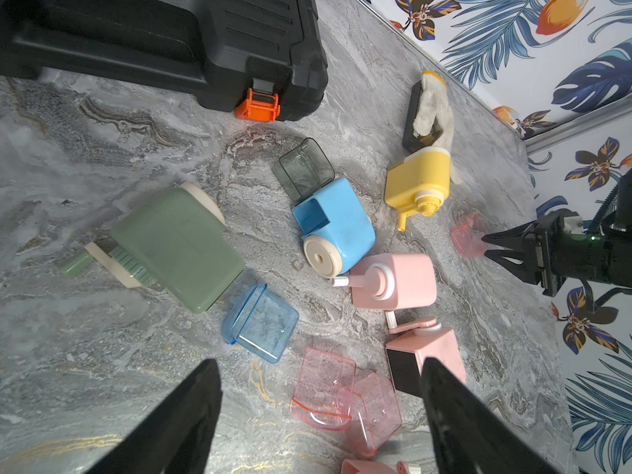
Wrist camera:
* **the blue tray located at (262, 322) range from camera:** 9 in
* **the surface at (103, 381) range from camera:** 8 in
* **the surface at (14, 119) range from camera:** 8 in
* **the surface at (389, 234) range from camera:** 15 in
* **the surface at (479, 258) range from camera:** 19 in
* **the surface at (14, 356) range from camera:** 7 in
